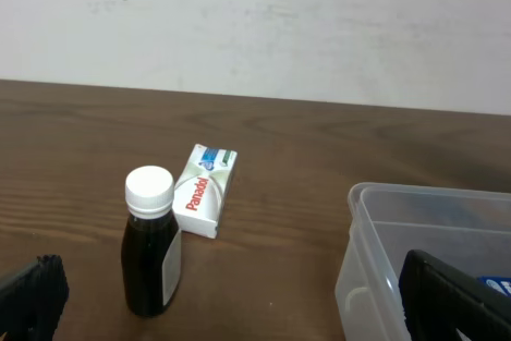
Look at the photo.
Which horizontal direction, as seen in the wrist camera image, should the white cap at column 148, row 181 be moved so it's aligned with the gripper? right
Please say whether the container at column 497, row 233 appears left or right of the bottle at column 150, row 247 in the photo. right
Horizontal direction for moving the small box at column 202, row 187 to the container at column 497, row 233? (left/right) right
In image coordinates, must the bottle at column 150, row 247 move up or down to reach the small box at column 202, row 187? up
depth check: moving the small box at column 202, row 187 to the white cap at column 148, row 181, does it go closer to the camera or farther from it? closer
In the displayed image, does the bottle at column 150, row 247 lie down or up relative to the white cap at column 148, row 181? down
To reach the container at column 497, row 233, which vertical direction in the picture must the white cap at column 148, row 181 travel? down
Against the small box at column 202, row 187, is the bottle at column 150, row 247 nearer to or farther from the camera? Reply closer or farther. closer
